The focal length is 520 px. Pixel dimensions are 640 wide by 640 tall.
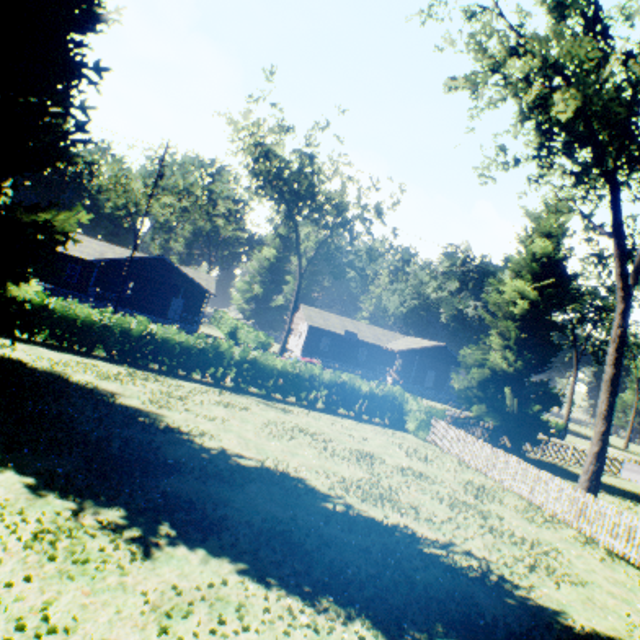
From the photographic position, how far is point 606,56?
1620 centimetres

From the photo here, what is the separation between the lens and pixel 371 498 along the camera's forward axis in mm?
14505

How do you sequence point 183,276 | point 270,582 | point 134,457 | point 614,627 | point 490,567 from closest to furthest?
point 270,582 → point 614,627 → point 490,567 → point 134,457 → point 183,276

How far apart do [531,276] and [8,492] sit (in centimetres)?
2959

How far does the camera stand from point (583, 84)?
1534cm

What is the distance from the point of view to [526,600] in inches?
408

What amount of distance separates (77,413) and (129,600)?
9.07m

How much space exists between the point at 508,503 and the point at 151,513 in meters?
12.9

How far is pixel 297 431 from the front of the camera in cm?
2088

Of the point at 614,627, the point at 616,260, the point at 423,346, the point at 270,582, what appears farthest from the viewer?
the point at 423,346

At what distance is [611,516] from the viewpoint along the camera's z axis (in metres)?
15.6

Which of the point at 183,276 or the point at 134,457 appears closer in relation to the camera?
the point at 134,457

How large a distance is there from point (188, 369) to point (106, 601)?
65.5 ft

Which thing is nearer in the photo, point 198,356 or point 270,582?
point 270,582

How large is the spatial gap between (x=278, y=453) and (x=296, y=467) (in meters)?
1.39

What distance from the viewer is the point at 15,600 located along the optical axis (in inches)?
257

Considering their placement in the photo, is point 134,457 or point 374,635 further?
point 134,457

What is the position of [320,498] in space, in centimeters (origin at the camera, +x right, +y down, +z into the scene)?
(7, 452, 1334)

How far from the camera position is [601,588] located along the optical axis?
12.2m

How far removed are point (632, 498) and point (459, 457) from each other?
1184cm

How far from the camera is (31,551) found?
772 cm

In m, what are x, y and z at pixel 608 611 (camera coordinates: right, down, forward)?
(6.23, 6.28, 10.86)

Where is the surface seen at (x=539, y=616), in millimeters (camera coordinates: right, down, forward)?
(4226, 5671, 9766)
